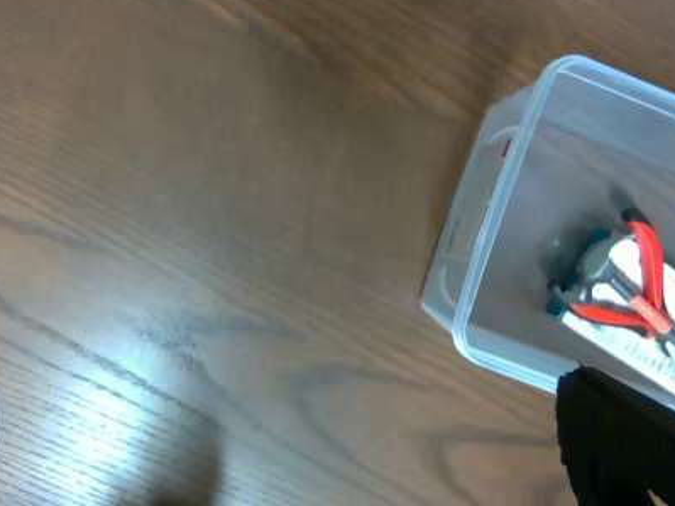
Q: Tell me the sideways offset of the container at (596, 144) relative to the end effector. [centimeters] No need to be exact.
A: 23 cm to the right
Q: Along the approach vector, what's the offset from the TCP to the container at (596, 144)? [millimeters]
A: roughly 322 mm
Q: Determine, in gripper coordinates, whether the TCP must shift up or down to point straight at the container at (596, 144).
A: down
